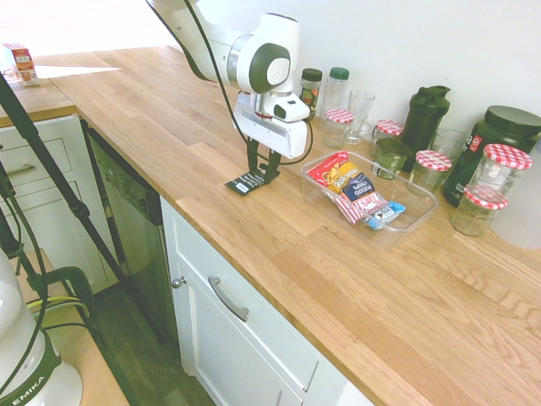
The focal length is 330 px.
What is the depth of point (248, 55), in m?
0.536
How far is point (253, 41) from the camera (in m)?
0.542
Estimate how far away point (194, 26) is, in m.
0.535
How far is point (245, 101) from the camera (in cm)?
73.1
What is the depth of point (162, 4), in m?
0.407
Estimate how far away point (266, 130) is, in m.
0.711
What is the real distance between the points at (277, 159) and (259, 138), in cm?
6.3
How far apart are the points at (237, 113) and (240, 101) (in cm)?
3.3
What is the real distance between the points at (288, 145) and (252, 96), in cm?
12.6
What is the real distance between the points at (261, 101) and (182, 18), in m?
0.213
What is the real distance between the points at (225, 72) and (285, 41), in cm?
12.2
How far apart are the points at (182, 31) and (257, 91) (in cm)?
14.9
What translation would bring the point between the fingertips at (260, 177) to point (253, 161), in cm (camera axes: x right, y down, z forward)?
-1.8, -3.8, -0.6
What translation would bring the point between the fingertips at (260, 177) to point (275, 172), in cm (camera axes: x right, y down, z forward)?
3.7, -0.7, -3.5
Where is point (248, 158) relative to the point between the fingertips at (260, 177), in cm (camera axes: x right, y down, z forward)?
-2.8, -4.4, -0.8
